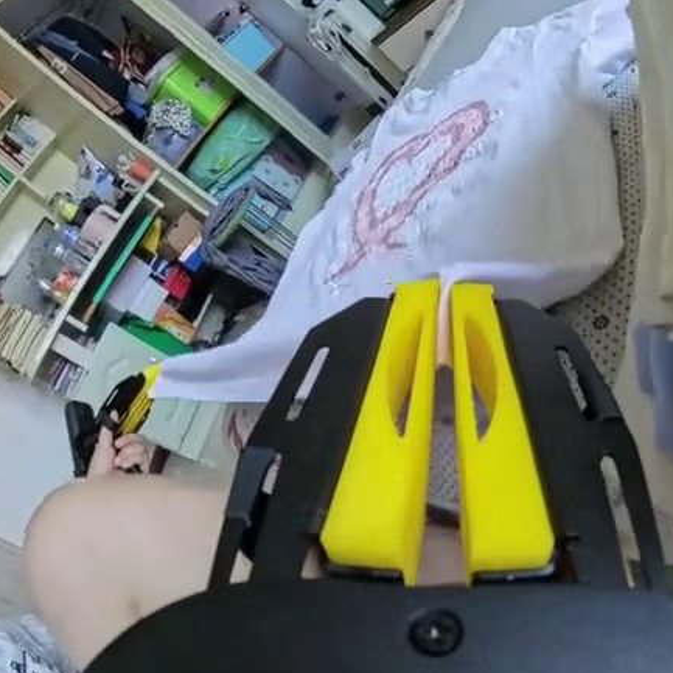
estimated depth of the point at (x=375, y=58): 3.276 m
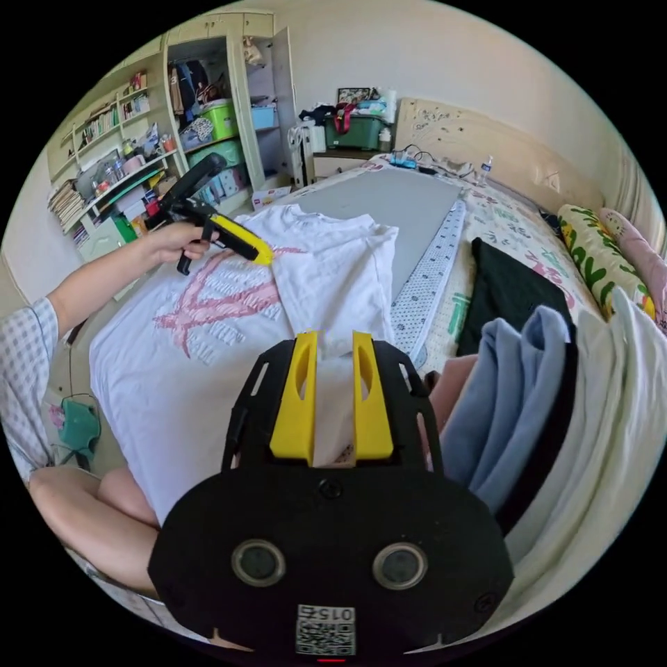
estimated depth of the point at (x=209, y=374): 0.368 m
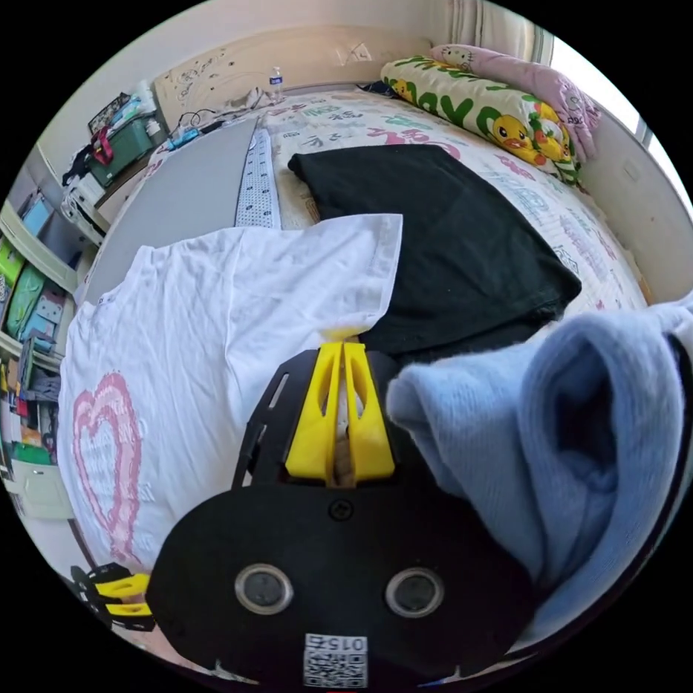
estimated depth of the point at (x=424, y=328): 0.293 m
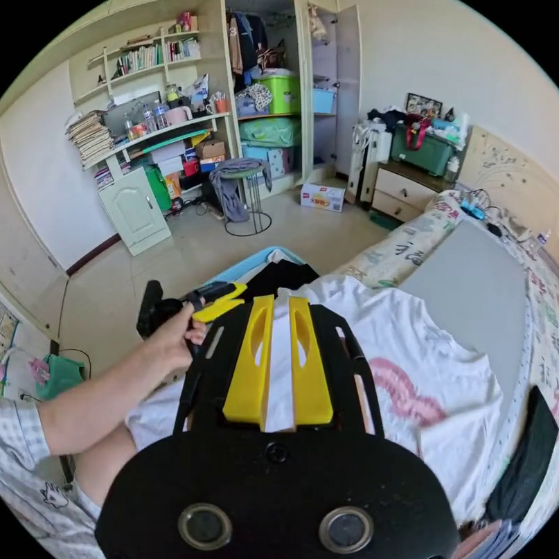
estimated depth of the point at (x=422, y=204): 1.924 m
